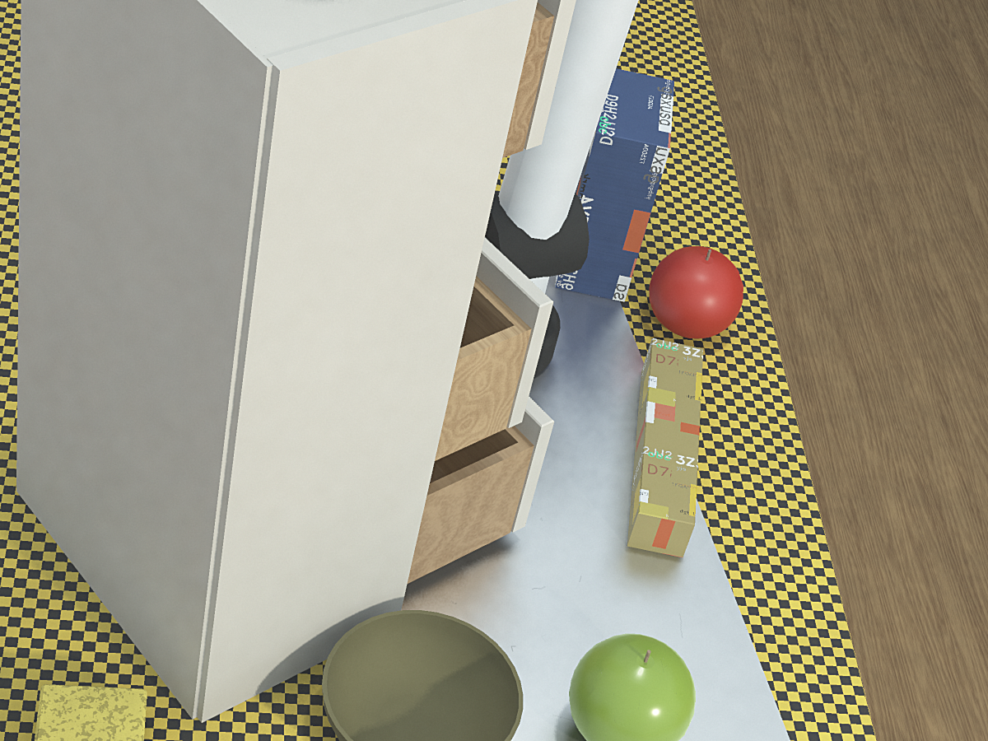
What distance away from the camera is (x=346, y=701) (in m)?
1.27

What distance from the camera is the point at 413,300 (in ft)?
3.61

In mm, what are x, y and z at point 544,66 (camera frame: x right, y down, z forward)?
(28, -169, 1067)

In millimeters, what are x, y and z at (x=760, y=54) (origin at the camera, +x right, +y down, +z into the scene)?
(485, -575, 3497)

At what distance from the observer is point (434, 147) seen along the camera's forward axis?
102.0 centimetres

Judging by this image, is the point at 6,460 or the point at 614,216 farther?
the point at 614,216

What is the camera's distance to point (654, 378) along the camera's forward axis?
151.7 centimetres

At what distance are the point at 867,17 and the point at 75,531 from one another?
2672 mm

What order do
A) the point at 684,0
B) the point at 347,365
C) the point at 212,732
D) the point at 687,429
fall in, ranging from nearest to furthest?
the point at 347,365
the point at 212,732
the point at 687,429
the point at 684,0

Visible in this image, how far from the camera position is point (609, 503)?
4.800 feet

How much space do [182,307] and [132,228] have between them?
0.186ft

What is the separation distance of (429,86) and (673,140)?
869mm

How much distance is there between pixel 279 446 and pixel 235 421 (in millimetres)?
47

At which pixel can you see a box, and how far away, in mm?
(622, 181), 1554 mm

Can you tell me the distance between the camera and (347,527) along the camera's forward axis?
3.985 ft

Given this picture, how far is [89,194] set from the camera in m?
1.11

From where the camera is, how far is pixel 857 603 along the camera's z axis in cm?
255.5

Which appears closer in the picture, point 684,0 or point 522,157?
point 522,157
